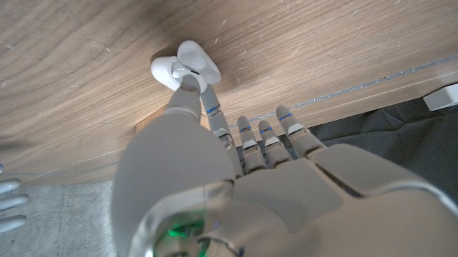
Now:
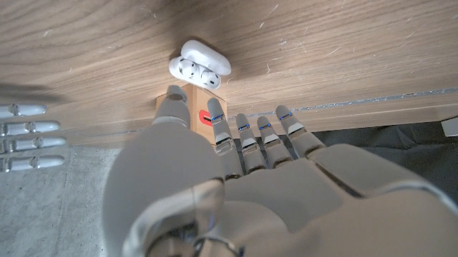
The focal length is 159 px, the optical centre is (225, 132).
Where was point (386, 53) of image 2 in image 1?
[346, 45]
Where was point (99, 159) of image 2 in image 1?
[94, 195]
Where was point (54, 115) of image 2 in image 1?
[35, 160]
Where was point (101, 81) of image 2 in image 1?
[74, 119]
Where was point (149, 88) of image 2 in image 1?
[126, 117]
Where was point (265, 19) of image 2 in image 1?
[217, 35]
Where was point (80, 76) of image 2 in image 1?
[52, 118]
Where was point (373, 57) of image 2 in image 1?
[335, 51]
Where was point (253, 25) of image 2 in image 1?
[208, 42]
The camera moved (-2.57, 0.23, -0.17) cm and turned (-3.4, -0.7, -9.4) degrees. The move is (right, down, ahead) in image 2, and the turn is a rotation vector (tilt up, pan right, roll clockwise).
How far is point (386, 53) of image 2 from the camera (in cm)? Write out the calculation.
In image 1: (346, 45)
Lens distortion: small, but non-square pixels can throw off triangulation
Depth ≈ 18.4 cm
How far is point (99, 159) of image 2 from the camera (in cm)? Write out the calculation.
In image 1: (94, 195)
Lens distortion: small, but non-square pixels can throw off triangulation
Depth ≈ 75.9 cm
